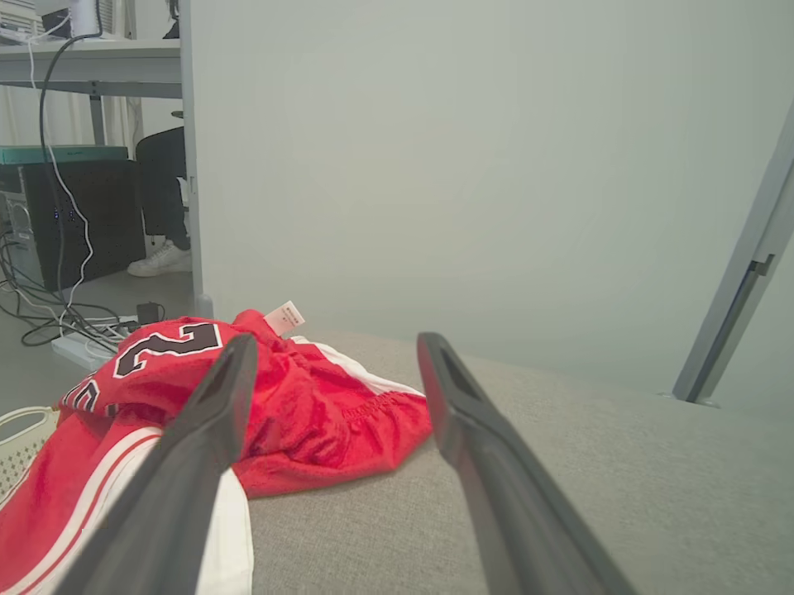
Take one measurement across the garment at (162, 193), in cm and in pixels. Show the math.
Physical size ≈ 44.7 cm
Opposite edges: (159, 133), (165, 236)
Size in pixels = sqrt((165 - 159)^2 + (236 - 133)^2) = 103 px
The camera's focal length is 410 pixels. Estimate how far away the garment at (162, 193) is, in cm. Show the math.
Depth = focal length * physical size / size in pixels = 410 * 44.7 / 103 = 177.9 cm
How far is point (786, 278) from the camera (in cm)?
59.3
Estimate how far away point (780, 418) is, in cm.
65.9
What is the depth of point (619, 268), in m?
0.658
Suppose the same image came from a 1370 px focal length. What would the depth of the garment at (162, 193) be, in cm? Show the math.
Depth = focal length * physical size / size in pixels = 1370 * 44.7 / 103 = 594.6 cm
